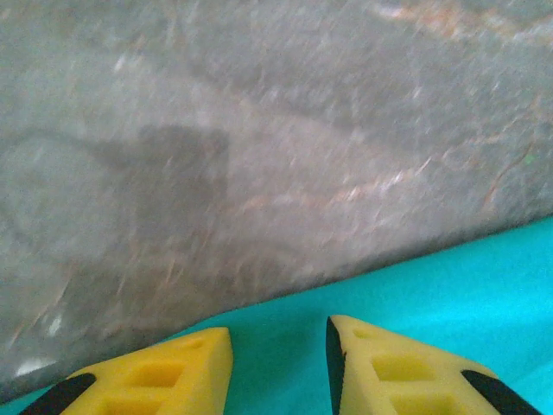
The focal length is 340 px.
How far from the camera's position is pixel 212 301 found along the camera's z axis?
94 mm

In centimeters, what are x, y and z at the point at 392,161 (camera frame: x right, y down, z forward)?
(3.7, -1.5, 10.5)

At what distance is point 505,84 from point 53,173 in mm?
139

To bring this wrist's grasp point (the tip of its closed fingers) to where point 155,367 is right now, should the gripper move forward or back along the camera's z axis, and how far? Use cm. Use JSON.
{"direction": "back", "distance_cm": 2.2}

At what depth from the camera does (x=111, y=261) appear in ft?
0.279

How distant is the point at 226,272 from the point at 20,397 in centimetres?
5.8

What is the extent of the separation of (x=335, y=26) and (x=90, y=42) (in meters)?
0.064

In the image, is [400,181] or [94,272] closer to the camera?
[94,272]

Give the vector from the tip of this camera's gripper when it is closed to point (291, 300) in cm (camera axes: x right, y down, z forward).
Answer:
(0.4, -0.9, 0.3)

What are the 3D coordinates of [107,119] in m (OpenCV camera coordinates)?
(-0.040, -0.021, 0.081)

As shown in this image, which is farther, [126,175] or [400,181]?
[400,181]

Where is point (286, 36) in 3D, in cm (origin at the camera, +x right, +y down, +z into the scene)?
(0.4, -4.6, 9.1)

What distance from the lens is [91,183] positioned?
82 millimetres

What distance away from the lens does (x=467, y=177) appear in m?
0.113

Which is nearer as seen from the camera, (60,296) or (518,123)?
(60,296)

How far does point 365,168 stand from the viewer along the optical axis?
0.102 metres

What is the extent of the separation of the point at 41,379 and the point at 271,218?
7.1cm

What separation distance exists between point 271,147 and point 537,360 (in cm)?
11.9

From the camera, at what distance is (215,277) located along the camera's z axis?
9.3 centimetres

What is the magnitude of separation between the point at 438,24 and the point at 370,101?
34mm

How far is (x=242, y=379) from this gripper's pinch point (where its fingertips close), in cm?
1.7

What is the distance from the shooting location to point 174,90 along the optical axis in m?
0.085

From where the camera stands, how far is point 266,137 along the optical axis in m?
0.093

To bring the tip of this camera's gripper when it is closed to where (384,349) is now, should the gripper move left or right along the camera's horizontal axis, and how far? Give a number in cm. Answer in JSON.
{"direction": "right", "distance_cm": 2.3}

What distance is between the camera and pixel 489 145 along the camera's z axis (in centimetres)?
11.5
